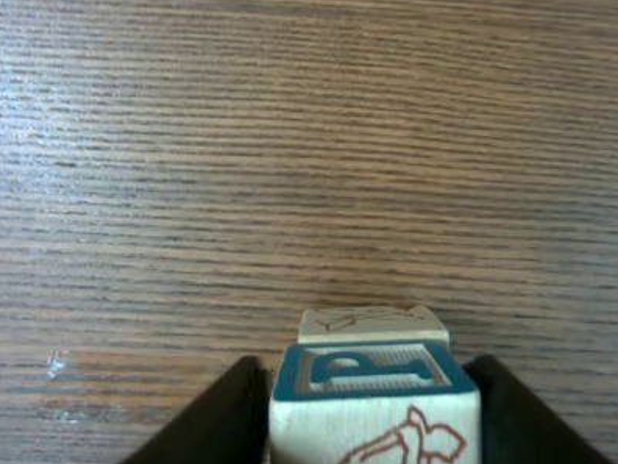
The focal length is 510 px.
finger-to-blue-lettered cube seen at (373, 399) gap (centimetres):
3
